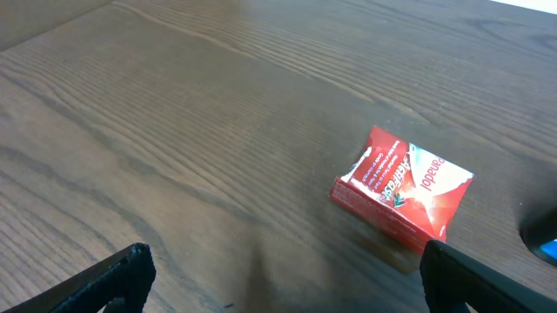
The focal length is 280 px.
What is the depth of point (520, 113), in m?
0.299
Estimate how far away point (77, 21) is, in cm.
41.4
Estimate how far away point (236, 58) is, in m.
0.357
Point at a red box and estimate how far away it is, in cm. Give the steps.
Pixel: (401, 188)
Endpoints: (351, 167), (452, 216)
Apparent span = sqrt((452 - 351)**2 + (216 - 167)**2) = 112 px
Real span ~ 7.6 cm
Distance = focal length * real span / apparent span = 280 * 7.6 / 112 = 19.0 cm
